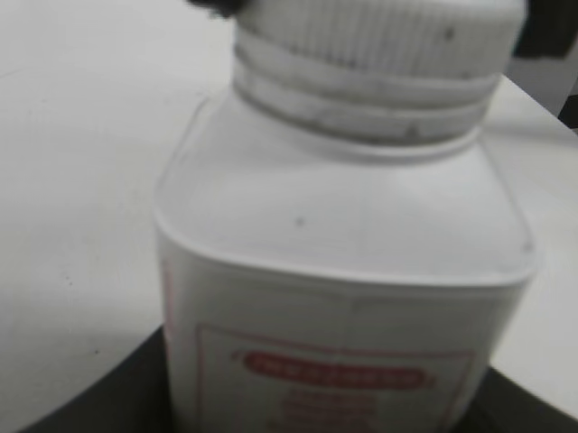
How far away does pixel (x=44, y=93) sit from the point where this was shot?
The camera is 28.3 cm from pixel (x=44, y=93).

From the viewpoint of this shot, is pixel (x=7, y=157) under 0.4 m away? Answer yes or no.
Yes.

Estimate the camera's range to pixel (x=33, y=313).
14.2 cm.

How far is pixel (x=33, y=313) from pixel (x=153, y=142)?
It's about 12.7 cm.

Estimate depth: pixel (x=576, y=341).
Pixel (x=576, y=341) sits about 16.2 cm away.

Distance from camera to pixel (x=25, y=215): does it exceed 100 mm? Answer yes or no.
Yes.

